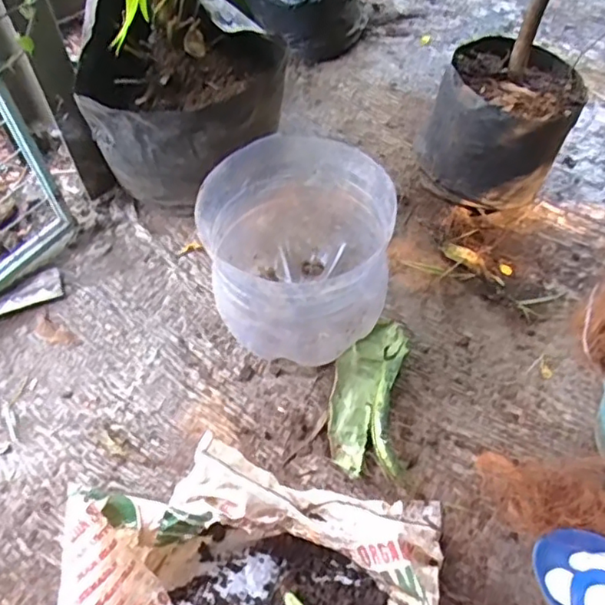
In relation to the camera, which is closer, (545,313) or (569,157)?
(545,313)

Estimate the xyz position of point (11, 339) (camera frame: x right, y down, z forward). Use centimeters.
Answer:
(-44.3, 5.7, 90.3)

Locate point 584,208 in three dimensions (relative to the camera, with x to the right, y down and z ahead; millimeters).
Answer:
(490, -163, 1032)

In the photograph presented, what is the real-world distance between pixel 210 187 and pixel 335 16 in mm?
643

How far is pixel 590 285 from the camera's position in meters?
0.95

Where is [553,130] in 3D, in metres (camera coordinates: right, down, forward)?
(0.374, -0.257, 0.884)

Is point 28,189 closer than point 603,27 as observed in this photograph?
Yes

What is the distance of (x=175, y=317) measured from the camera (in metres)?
0.92

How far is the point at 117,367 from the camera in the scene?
2.880 feet

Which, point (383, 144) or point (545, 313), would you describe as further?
point (383, 144)

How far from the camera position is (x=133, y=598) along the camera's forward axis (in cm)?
64.8

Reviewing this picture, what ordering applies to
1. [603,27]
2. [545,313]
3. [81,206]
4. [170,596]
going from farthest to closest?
[603,27] → [81,206] → [545,313] → [170,596]

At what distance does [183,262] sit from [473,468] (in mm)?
549

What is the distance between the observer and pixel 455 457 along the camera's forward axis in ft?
2.59

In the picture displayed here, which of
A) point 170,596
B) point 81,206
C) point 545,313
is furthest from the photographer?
point 81,206

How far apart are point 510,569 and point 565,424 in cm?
21.2

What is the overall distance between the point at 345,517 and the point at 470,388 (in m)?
0.27

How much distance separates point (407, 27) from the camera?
1333 mm

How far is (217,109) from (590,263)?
25.15 inches

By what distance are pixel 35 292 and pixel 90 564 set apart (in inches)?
18.61

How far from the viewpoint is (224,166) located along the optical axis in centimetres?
76.6

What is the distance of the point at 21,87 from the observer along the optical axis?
1.06 m

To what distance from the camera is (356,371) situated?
2.793 ft
